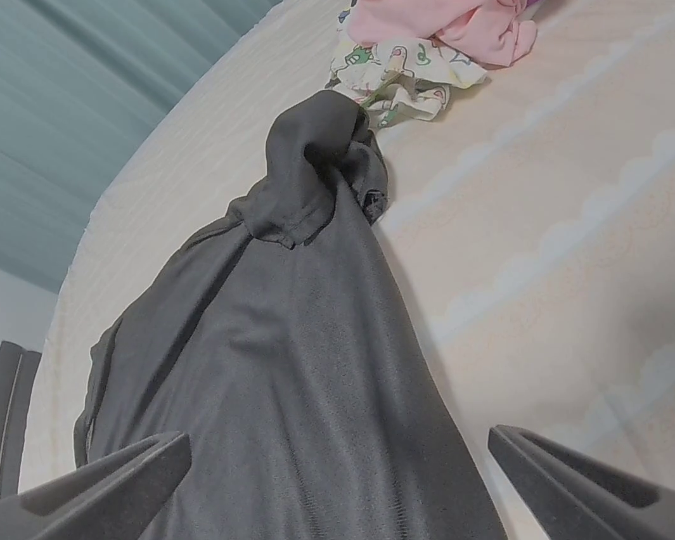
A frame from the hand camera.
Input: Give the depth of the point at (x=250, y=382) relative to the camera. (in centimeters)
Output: Roughly 22.4 centimeters
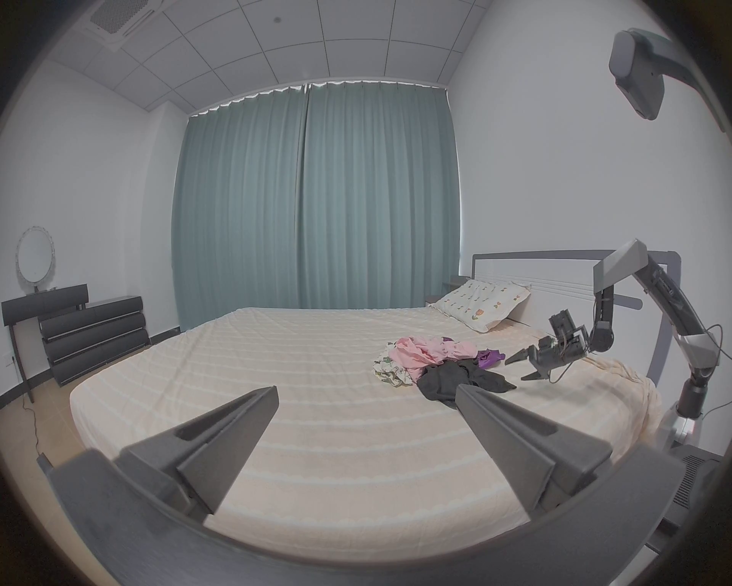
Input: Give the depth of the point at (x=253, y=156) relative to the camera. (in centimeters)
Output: Roughly 169.0 centimeters
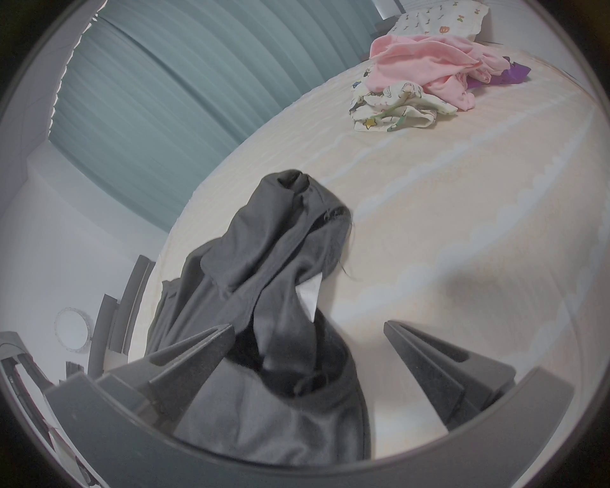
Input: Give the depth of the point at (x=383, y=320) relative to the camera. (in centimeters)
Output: Roughly 9.2 centimeters
